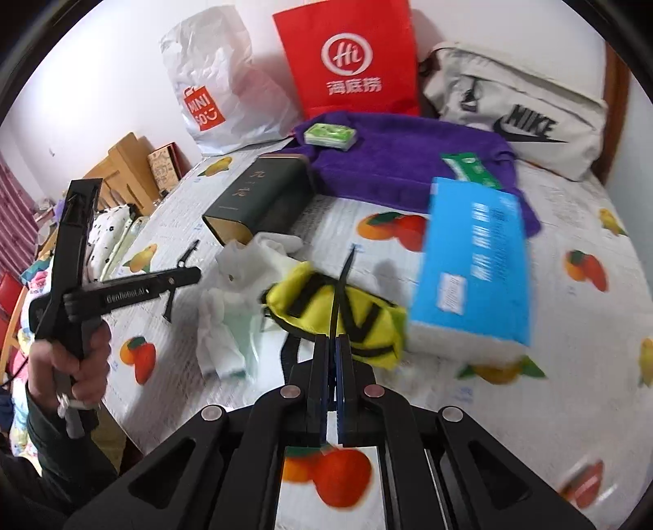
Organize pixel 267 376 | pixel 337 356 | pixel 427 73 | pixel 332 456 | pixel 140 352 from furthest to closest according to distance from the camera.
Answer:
1. pixel 427 73
2. pixel 140 352
3. pixel 267 376
4. pixel 332 456
5. pixel 337 356

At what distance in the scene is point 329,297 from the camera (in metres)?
0.17

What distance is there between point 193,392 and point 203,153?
1.755ft

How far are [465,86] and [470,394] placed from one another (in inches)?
17.02

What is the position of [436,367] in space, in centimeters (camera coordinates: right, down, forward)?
(8.2, 7.0, 17.5)

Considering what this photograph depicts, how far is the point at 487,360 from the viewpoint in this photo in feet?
0.51

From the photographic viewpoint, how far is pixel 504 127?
0.28m

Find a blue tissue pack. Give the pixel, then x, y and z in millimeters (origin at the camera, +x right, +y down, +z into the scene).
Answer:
(473, 260), at (99, -12, 156)

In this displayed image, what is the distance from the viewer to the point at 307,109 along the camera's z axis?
422 millimetres

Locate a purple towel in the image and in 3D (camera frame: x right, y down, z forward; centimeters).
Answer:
(408,158), at (11.2, -17.5, 32.9)

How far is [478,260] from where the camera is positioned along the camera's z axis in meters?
0.15

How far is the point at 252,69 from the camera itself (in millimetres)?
330

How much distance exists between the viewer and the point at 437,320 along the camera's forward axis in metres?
0.14

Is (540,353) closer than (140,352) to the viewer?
Yes

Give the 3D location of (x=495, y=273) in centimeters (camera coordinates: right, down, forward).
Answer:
(11.2, -0.3, 14.6)

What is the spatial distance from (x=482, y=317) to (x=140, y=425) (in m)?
0.34

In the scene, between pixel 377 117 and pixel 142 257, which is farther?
pixel 377 117

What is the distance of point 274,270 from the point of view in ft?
0.73

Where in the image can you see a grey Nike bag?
[523, 110]

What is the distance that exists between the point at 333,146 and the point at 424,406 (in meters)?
0.37
